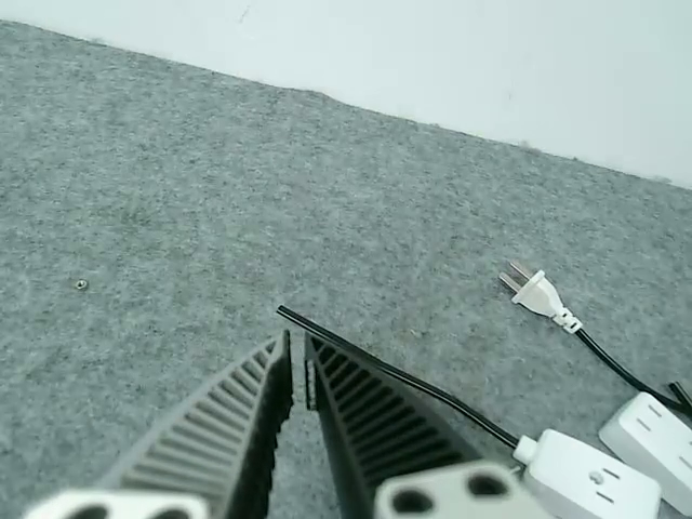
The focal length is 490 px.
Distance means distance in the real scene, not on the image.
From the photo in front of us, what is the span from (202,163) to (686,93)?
37.9cm

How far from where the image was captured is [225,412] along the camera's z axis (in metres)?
0.093

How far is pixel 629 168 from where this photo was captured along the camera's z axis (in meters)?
0.428

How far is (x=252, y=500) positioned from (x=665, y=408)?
23.4 centimetres

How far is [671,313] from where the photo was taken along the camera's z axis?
315 mm

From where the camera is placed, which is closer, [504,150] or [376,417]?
[376,417]

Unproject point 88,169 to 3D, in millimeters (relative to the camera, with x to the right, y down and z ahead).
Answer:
(-163, -58, 313)

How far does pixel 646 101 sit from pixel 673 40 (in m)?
0.047

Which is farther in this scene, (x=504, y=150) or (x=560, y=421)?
(x=504, y=150)

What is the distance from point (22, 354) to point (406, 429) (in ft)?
0.685

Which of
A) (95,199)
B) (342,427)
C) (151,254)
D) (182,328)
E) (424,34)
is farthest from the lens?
(424,34)

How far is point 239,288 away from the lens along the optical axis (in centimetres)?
26.9

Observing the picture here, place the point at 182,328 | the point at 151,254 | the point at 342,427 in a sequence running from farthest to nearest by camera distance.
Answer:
the point at 151,254
the point at 182,328
the point at 342,427

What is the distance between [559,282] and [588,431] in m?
0.102

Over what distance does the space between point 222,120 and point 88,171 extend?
0.106 m

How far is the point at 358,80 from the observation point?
16.40 inches

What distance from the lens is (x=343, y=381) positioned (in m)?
0.105

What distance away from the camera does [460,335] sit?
273 mm

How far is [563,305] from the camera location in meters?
0.303

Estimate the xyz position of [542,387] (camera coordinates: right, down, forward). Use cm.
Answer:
(10.5, 6.7, 25.9)

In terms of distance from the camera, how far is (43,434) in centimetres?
20.3

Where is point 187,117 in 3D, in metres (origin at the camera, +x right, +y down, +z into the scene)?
(-0.118, -0.108, 0.369)

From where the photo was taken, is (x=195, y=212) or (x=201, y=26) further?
(x=201, y=26)
